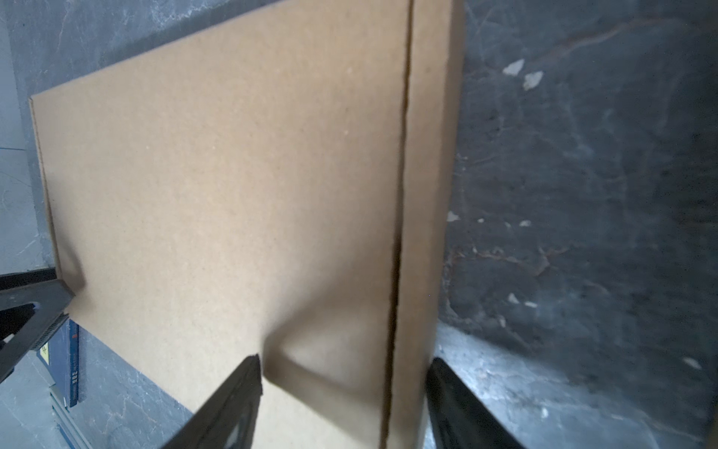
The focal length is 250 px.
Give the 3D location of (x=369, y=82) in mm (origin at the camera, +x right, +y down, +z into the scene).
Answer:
(7, -37, 69)

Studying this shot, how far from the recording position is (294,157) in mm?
82

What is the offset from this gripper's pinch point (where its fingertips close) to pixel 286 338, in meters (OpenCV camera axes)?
(-0.021, -0.010, 0.003)

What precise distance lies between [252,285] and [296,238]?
0.029 m

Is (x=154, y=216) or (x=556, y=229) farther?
(x=154, y=216)

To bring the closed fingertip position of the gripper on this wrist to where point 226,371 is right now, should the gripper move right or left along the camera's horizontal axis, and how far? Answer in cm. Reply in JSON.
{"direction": "left", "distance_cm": 5.1}

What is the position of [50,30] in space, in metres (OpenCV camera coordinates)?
(-0.325, -0.205, 0.281)

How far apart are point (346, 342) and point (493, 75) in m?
0.104

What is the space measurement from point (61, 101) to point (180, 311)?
6.10 inches

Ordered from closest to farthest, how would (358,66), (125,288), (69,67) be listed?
1. (358,66)
2. (125,288)
3. (69,67)

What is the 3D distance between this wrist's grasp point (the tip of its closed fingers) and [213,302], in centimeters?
6.0

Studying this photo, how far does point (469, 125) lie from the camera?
0.321 ft

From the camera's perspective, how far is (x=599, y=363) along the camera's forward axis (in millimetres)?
88

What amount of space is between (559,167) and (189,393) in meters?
0.185

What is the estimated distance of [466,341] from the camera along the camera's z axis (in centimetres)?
10.8

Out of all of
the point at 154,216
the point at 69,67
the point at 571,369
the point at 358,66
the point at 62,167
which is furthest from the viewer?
the point at 69,67

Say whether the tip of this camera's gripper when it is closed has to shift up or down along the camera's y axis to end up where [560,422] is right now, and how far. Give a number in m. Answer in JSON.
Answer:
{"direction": "down", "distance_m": 0.019}

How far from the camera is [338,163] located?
0.077 m

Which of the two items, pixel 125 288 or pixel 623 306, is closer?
pixel 623 306

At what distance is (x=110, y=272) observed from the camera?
6.03 inches

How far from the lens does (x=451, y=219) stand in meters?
0.105

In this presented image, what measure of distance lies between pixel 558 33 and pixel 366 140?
7.4cm

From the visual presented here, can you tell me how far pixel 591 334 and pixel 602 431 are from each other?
33 mm

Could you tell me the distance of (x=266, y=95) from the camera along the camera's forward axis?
0.272 ft

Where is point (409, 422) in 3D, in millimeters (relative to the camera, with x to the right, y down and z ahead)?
(21, 58, 79)

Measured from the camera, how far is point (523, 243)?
0.094m

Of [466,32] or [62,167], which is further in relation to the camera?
[62,167]
